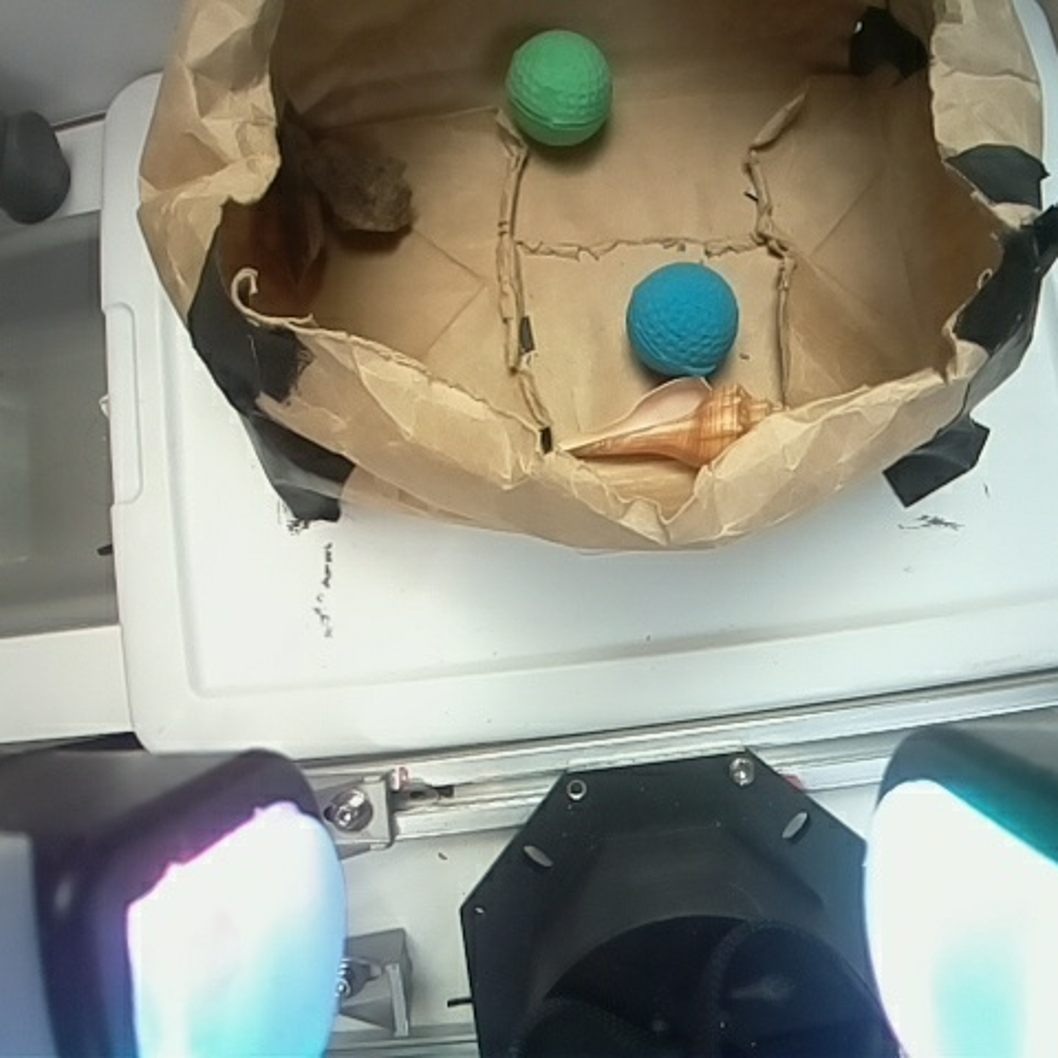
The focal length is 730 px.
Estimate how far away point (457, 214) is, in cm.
29.5
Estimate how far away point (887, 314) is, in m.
0.283
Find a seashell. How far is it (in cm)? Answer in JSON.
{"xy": [673, 424], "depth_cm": 27.4}
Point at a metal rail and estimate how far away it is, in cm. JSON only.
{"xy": [836, 737], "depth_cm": 27.5}
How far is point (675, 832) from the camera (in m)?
0.255
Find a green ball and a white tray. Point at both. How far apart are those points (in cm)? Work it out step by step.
Green ball: at (560, 87), depth ≈ 26.2 cm
White tray: at (640, 620), depth ≈ 28.3 cm
Offset in the image plane ≈ 20.1 cm
Depth offset = 28.3 - 26.2 = 2.1 cm
Straight-line distance = sqrt(offset in the image plane^2 + depth offset^2) = sqrt(20.1^2 + 2.1^2) = 20.2 cm
